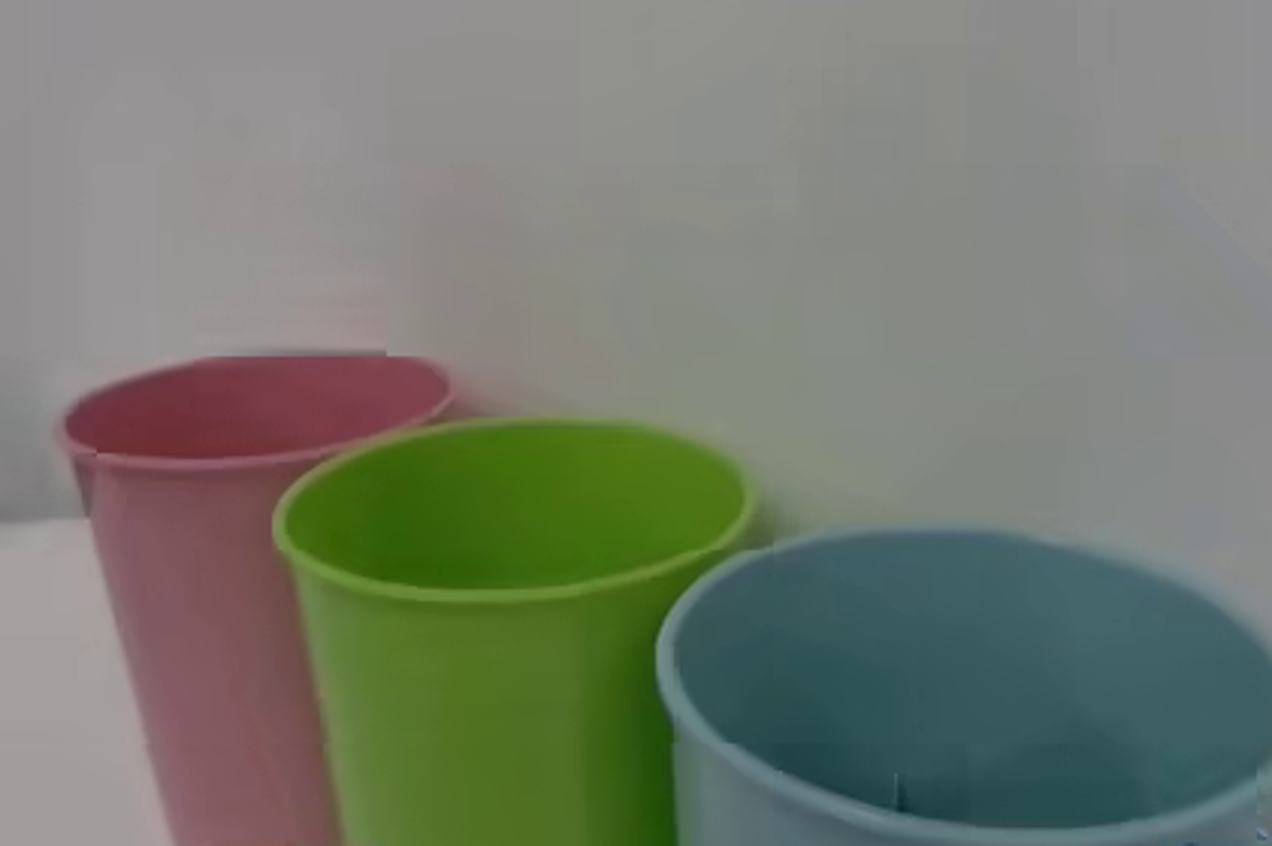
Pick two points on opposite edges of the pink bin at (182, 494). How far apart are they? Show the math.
Actual size ≈ 22.9 cm
Edges: (170, 826), (271, 353)
Apparent size = √((271 - 170)² + (826 - 353)²) = 484 px
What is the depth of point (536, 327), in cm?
52.5
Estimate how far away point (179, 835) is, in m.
0.549
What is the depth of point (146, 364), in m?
0.783
